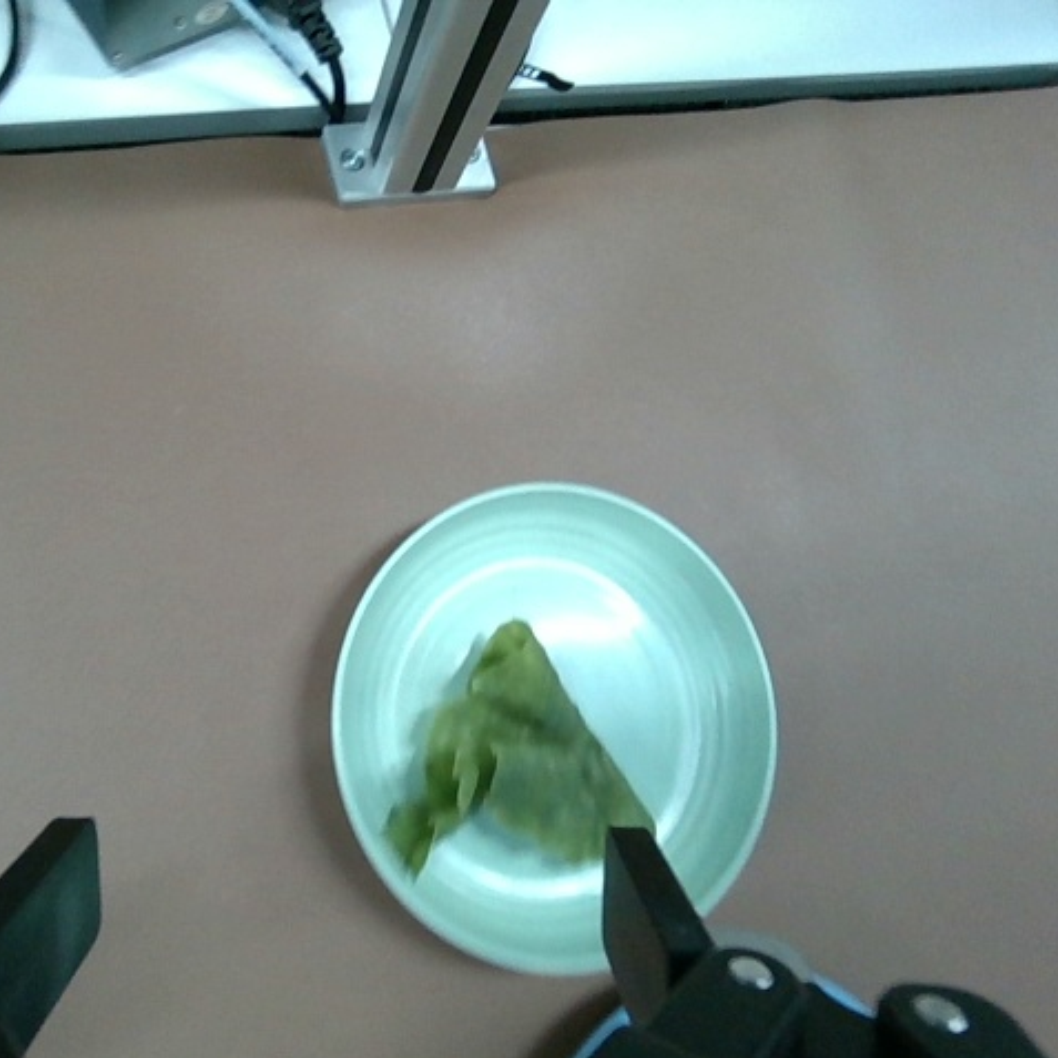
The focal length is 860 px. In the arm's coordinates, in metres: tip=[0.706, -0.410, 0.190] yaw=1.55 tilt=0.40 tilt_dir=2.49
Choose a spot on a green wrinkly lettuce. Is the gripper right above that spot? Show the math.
Green wrinkly lettuce: pixel (511, 753)
Spot straight below the gripper: (268, 806)
Gap right in the picture ≈ 0.093 m
Gap up in the picture ≈ 0.019 m
Picture right, in the arm's axes = (cos(yaw), sin(yaw)) = (cos(1.55), sin(1.55)) = (0.021, 1.000)
Picture up, in the arm's axes = (-sin(yaw), cos(yaw)) = (-1.000, 0.021)
Move = gap right * picture right + gap up * picture up = 0.093 * (0.021, 1.000) + 0.019 * (-1.000, 0.021) = (-0.017, 0.093) m
New position = tip + move = (0.706, -0.410) + (-0.017, 0.093) = (0.689, -0.317) m
Length of the move = sqrt((-0.017)^2 + 0.093^2) = 0.095 m
Lined up (within 0.02 m)? 0.095 >= 0.02, so no
